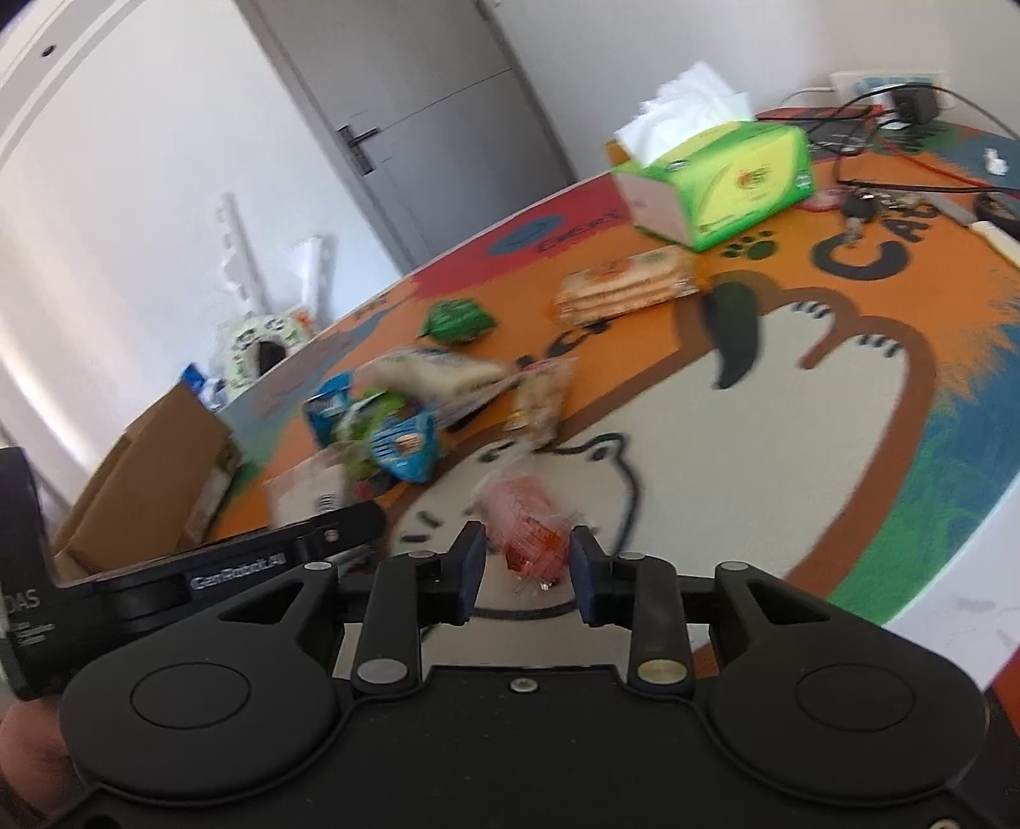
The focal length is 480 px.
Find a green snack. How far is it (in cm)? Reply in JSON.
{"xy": [454, 321], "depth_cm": 33.5}
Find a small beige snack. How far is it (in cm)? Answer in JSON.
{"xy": [653, 277], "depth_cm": 26.5}
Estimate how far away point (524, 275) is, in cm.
41.3
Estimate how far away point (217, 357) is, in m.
1.595
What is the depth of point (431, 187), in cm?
178.8
